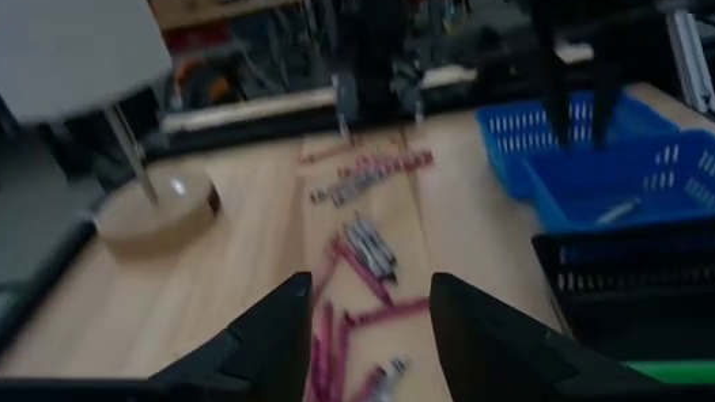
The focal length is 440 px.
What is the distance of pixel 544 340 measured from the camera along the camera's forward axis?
0.072 metres

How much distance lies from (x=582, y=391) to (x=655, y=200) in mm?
427

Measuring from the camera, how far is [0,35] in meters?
0.347

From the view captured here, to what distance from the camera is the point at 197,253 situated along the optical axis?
456 mm

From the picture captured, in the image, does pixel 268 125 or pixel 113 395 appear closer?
pixel 113 395

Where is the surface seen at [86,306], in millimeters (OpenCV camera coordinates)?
(-265, 103, 412)

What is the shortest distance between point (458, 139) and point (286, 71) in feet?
9.090

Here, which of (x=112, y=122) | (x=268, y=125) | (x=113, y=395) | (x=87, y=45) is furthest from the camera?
(x=268, y=125)

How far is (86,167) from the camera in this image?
273.3 centimetres

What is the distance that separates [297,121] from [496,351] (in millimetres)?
622

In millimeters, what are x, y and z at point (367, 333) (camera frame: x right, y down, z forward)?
(7, 101, 333)

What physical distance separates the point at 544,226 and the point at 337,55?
0.357 m

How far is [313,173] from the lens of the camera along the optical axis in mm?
560

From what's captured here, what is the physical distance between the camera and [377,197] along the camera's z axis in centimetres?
48.7

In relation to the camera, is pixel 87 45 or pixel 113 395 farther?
pixel 87 45

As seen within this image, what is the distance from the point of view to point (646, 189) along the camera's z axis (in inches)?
16.37

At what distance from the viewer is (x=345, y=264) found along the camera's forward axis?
403 millimetres

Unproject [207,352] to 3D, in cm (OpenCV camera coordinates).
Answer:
(-2.2, 2.2, 6.3)

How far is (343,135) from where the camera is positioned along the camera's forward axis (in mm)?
633

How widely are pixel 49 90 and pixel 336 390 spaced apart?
345 millimetres

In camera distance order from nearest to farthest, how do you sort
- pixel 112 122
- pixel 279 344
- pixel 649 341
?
1. pixel 279 344
2. pixel 649 341
3. pixel 112 122

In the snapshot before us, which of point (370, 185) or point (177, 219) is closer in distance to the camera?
point (177, 219)

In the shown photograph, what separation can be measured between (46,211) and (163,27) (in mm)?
1255
